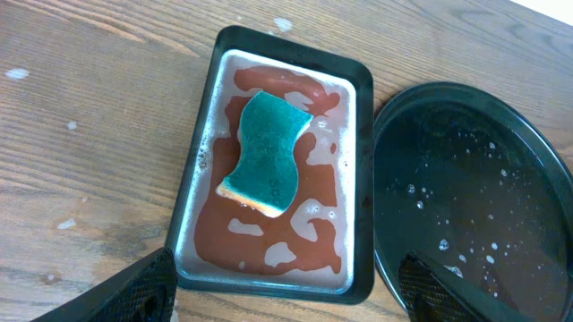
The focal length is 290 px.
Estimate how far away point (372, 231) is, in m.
0.29
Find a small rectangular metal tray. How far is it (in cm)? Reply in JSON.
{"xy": [295, 255], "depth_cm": 28.5}
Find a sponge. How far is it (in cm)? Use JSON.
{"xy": [260, 184], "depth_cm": 27.4}
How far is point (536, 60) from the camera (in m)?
0.54
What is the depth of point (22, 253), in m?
0.23
